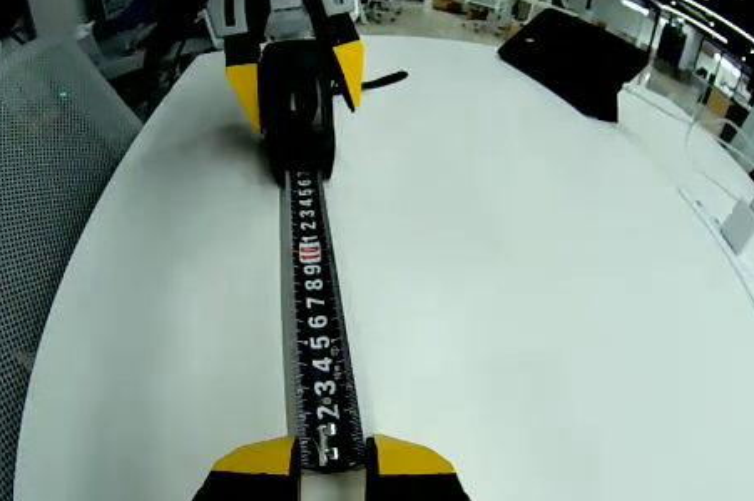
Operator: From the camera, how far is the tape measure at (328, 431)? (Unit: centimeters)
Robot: That's 11.8 cm.
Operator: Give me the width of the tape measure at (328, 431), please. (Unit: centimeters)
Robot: 2.5 cm, roughly.
